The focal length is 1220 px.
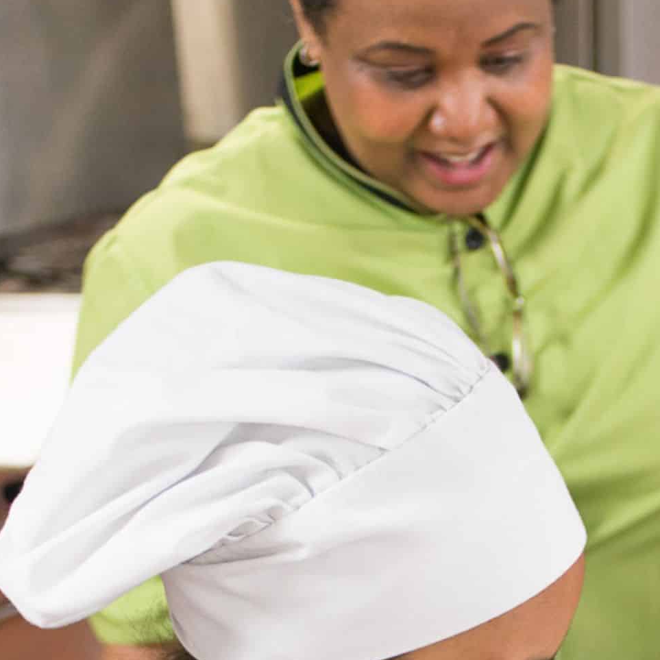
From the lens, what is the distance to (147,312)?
0.69m

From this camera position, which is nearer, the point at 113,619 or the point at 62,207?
the point at 113,619

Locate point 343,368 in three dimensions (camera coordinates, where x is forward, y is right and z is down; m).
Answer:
(0.66, 0.01, 0.02)

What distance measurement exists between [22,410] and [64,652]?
0.34 m

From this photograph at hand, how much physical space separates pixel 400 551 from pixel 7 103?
5.18 ft

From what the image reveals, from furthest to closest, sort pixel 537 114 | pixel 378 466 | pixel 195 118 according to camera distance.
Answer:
1. pixel 195 118
2. pixel 537 114
3. pixel 378 466

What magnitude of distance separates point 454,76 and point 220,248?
9.5 inches

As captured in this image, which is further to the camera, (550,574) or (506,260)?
(506,260)

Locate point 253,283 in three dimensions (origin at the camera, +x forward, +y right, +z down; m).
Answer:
(0.69, -0.04, -0.03)

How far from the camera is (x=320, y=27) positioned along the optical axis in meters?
0.95

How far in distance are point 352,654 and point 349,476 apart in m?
0.11

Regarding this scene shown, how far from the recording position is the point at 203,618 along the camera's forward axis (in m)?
0.70

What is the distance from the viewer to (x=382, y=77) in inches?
36.8

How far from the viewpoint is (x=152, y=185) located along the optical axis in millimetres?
2218

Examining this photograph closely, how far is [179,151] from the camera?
2203mm

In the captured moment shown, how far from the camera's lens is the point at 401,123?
37.2 inches

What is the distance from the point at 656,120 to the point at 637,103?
0.09ft

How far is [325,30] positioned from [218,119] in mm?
1145

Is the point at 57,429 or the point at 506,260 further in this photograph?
the point at 506,260

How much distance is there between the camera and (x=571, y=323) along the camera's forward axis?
1.03 metres

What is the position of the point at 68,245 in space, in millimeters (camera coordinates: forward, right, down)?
(2058, -439, -143)

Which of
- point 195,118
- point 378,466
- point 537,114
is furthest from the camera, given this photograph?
point 195,118

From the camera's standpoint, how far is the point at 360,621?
67 centimetres
